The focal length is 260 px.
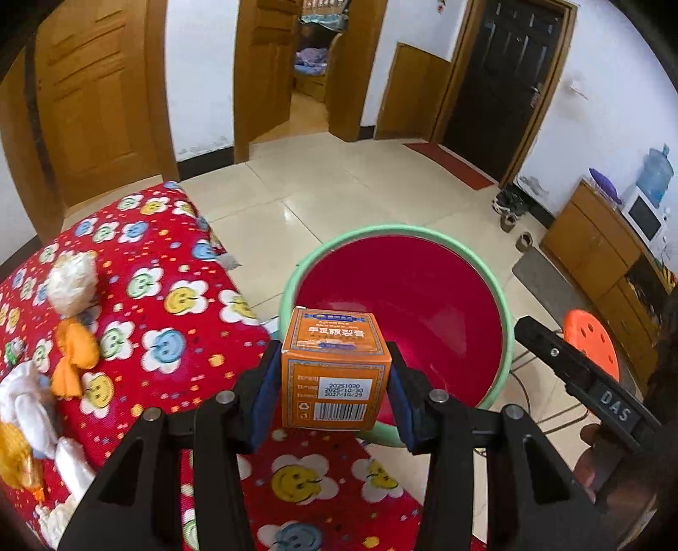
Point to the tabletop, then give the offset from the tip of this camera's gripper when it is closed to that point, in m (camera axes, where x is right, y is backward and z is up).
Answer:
(178, 339), offset (-0.115, -0.032, -0.008)

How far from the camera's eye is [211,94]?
3.159 feet

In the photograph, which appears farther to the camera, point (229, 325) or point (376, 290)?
point (376, 290)

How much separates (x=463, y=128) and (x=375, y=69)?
1.094 metres

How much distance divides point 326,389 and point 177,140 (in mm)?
1479

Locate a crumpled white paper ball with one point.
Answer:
[72,281]

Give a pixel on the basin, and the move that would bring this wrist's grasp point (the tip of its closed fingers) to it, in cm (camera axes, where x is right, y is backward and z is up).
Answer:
(504,313), offset (18.5, -11.0, -0.1)

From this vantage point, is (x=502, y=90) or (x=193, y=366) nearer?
(x=193, y=366)

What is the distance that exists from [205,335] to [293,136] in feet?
6.425

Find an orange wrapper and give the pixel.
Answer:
(74,356)

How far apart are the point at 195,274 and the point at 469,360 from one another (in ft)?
1.038

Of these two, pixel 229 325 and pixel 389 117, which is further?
pixel 389 117

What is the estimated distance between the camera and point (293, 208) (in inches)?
46.52

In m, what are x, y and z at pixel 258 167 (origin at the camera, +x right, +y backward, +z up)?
(-0.454, -1.389, 0.668)

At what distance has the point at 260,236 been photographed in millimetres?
1040

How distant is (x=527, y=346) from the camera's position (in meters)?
0.129

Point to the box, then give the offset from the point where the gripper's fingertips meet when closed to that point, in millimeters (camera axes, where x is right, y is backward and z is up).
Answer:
(335, 369), offset (0, 38, 2)

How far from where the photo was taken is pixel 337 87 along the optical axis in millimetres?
1630

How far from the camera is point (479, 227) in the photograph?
1343mm

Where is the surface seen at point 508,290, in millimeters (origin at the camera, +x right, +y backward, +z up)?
(826, -1051, -44)

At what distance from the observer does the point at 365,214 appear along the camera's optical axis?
123.3 cm

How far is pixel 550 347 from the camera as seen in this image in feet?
0.360
